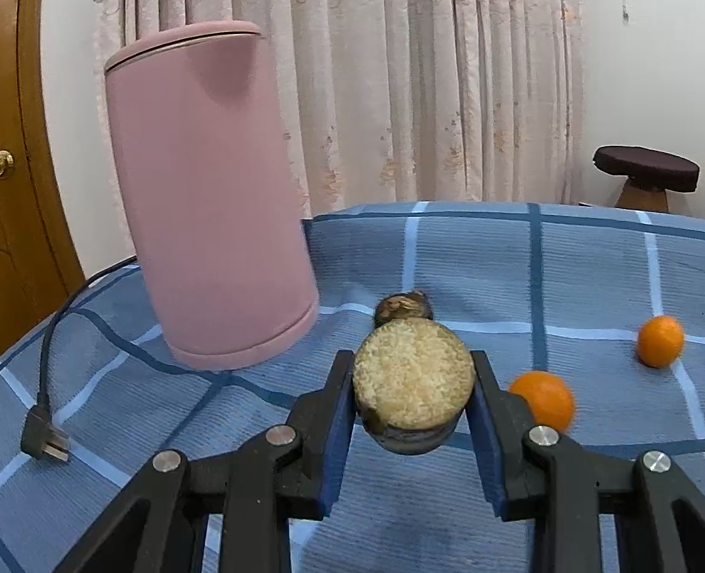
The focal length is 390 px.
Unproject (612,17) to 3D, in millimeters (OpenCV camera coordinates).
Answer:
(1559, -1678, 1547)

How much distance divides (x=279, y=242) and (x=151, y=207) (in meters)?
0.09

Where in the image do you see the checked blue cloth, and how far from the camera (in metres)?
[591, 270], 0.267 metres

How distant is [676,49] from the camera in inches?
52.98

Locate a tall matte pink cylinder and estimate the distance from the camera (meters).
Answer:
(209, 201), 0.223 meters

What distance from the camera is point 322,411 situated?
0.09 m

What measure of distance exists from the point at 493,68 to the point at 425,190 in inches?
25.72

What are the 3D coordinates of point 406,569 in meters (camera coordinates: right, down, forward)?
(0.018, 0.121, 0.132)

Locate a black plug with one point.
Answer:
[46, 435]

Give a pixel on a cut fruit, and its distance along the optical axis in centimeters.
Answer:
[412, 386], 10.0 centimeters

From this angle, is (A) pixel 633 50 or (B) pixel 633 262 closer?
(B) pixel 633 262

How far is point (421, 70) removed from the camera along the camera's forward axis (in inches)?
45.58

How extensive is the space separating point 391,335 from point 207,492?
66 millimetres

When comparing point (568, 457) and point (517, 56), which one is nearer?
point (568, 457)

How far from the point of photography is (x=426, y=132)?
1.26 metres

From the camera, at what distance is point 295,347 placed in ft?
0.93

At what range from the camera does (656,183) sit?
1.45 m

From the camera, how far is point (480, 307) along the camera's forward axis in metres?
0.29

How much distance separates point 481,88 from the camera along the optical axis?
131.0 centimetres

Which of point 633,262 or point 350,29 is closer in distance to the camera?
point 633,262

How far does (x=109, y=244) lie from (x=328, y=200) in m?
0.63
